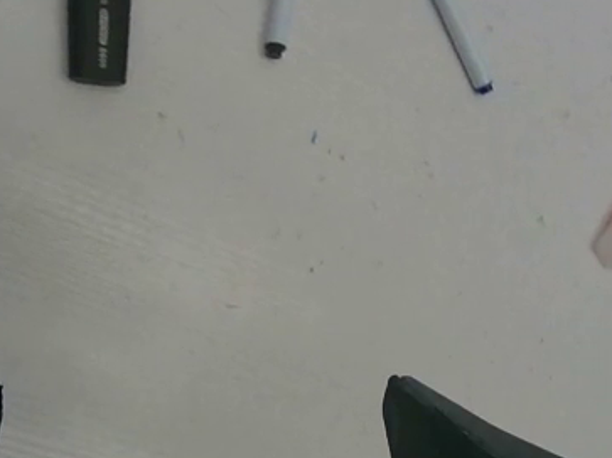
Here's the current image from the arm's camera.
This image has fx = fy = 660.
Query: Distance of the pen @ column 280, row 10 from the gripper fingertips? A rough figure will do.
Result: Roughly 22 cm.
